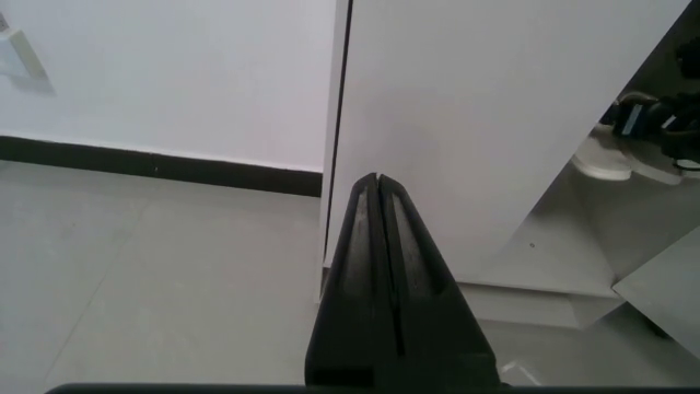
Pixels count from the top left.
Relative to the point at column 481, row 211, the point at column 598, row 378 is further back by 16.6 cm.
From the point at column 598, row 378 to the point at column 496, row 38 it is 55.2 cm.
Measured in 3D, the distance from the point at column 278, row 142 to the point at column 129, row 253 is 29.7 cm.
For the point at column 496, row 38 versus the point at column 129, row 253, closer to the camera is the point at column 496, row 38.
Measured from the camera, the closer of the point at column 511, row 291 and the point at column 692, row 273 is the point at column 692, row 273.
From the lens, the point at column 278, row 142 is about 59.6 cm away.
